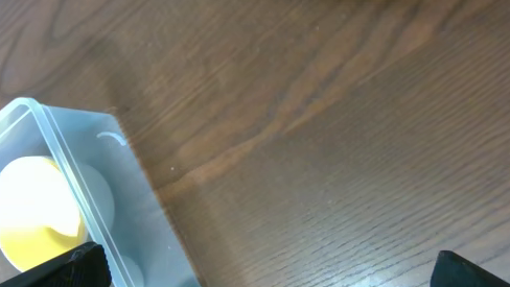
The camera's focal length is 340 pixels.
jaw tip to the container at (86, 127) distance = 12.5 in
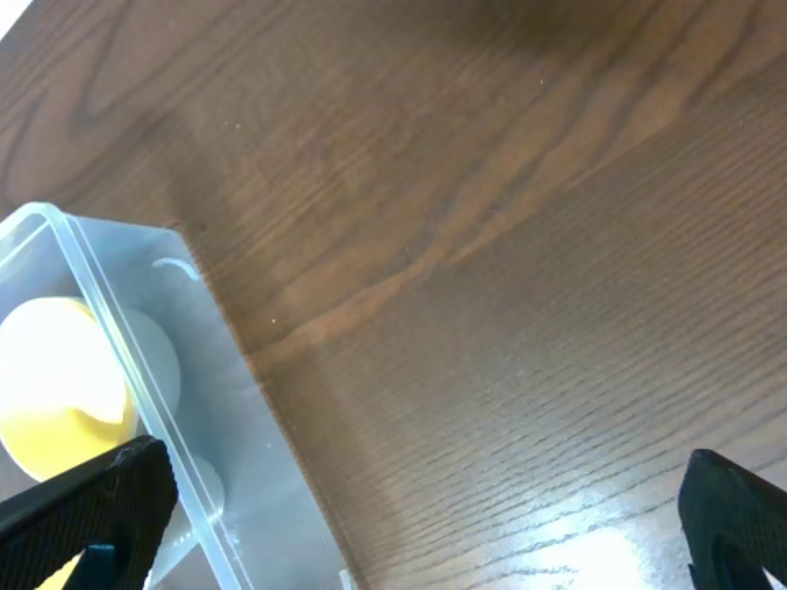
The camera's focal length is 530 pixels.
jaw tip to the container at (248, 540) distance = 12.7 in
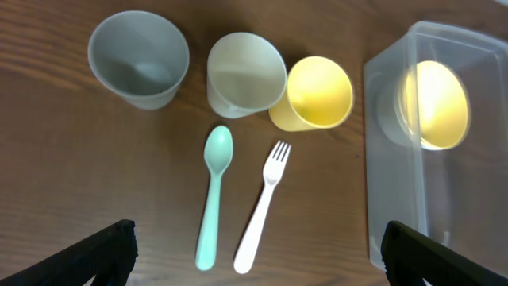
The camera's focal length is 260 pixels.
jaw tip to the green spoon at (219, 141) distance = 8.3 in
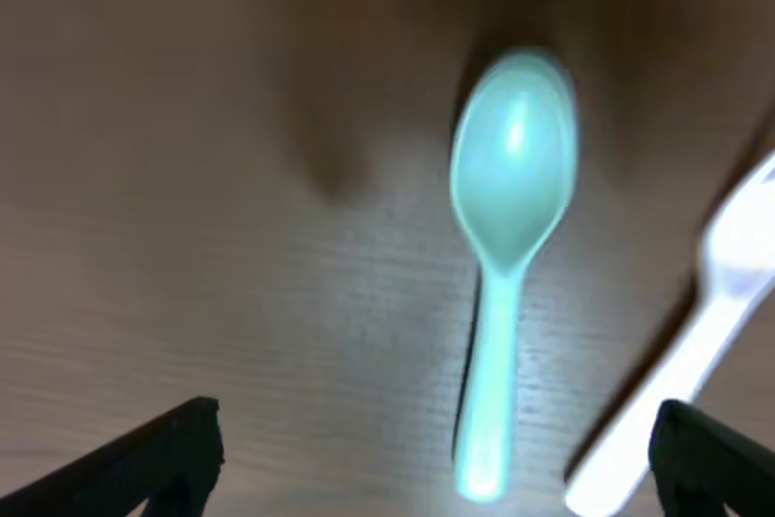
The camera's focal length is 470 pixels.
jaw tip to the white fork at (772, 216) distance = 4.3 in
